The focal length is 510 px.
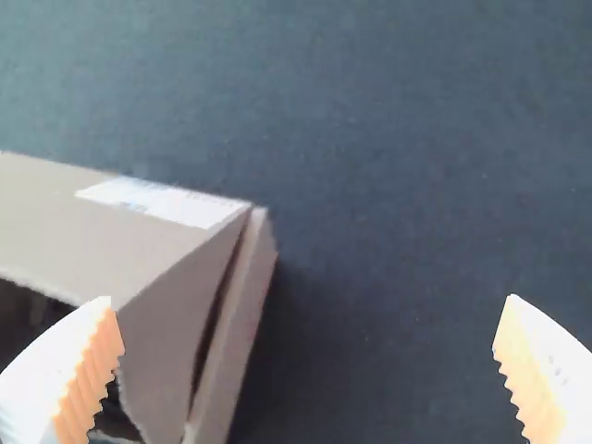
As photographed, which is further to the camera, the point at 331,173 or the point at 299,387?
the point at 331,173

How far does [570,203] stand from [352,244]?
0.554 ft

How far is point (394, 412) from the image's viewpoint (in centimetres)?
29.4

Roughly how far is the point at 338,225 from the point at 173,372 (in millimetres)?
171

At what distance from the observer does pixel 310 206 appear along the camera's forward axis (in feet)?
1.103

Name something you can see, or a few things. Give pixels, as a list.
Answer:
- white label (158, 203)

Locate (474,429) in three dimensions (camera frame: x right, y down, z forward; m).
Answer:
(0.109, 0.126, 0.287)

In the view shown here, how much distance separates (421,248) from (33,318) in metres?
0.269

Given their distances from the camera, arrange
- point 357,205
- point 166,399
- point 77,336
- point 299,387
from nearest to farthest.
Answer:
point 77,336 → point 166,399 → point 299,387 → point 357,205

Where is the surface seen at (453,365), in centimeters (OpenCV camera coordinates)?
(9.5, 8.4, 30.1)

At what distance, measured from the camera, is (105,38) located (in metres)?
0.392

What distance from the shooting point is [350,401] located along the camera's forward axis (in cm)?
29.7

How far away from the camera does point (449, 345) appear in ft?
1.001

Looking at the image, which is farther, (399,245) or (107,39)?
(107,39)

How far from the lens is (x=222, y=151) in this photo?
1.152 feet

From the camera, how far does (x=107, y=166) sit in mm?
352

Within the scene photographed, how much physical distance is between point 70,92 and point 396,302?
1.016 ft

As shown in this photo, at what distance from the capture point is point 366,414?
0.294m
